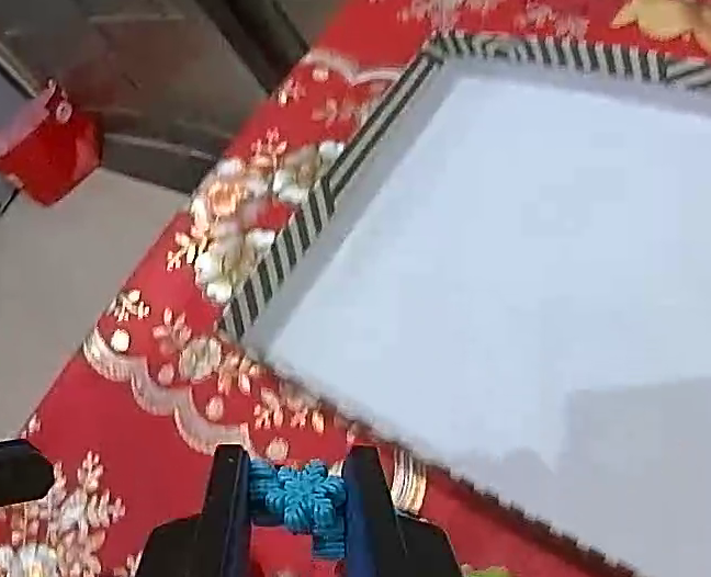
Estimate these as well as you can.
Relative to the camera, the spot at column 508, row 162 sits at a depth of 0.36 metres.
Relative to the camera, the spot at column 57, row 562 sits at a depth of 0.35 metres.
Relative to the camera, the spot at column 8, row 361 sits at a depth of 2.02 metres.
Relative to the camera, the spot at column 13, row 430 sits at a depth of 1.81 metres.
